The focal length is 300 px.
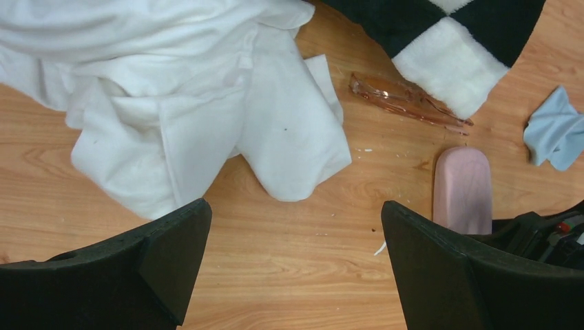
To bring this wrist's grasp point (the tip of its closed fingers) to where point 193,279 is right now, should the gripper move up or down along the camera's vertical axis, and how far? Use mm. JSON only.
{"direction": "down", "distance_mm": 29}

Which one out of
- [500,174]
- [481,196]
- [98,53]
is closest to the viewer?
[98,53]

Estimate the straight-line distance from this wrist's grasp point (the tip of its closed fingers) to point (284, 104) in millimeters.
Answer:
123

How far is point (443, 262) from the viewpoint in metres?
0.09

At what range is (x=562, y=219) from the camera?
22.9 centimetres

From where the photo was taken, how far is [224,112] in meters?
0.22

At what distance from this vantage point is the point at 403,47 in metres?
0.23

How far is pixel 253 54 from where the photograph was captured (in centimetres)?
23.2

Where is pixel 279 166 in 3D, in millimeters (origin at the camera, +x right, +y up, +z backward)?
(-15, 2, -261)

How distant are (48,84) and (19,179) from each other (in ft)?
0.25

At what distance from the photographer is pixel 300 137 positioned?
0.26 m

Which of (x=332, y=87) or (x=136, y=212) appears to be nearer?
(x=136, y=212)

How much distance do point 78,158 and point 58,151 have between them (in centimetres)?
6.2

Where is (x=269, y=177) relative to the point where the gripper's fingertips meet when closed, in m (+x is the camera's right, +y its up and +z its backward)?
(-0.024, 0.011, -0.114)

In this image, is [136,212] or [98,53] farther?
[136,212]

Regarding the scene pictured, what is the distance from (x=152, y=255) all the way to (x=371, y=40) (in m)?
0.30

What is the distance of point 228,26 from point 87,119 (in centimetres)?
10.6

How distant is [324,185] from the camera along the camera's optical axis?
1.005 ft

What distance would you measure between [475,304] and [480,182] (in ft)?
1.02

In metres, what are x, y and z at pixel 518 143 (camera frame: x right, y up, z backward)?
(0.295, 0.033, -0.392)

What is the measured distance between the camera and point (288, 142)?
257 mm

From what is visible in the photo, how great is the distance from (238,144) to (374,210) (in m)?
0.17

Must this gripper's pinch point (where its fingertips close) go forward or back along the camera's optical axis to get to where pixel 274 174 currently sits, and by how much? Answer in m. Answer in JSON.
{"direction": "forward", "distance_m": 0.113}

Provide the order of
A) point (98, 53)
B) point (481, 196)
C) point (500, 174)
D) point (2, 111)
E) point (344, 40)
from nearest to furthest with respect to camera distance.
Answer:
point (98, 53) < point (2, 111) < point (344, 40) < point (481, 196) < point (500, 174)

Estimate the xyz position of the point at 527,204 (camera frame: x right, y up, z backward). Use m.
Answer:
(0.316, -0.050, -0.403)

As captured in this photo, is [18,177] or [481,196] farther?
[481,196]

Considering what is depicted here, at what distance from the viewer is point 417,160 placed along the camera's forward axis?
1.121ft
